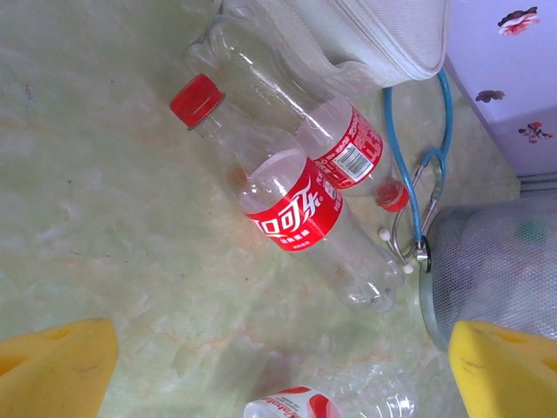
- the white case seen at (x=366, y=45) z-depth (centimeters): 25
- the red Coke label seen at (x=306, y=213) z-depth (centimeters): 23
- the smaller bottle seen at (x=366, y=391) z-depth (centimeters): 35
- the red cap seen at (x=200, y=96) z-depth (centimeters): 20
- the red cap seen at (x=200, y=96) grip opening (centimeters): 3
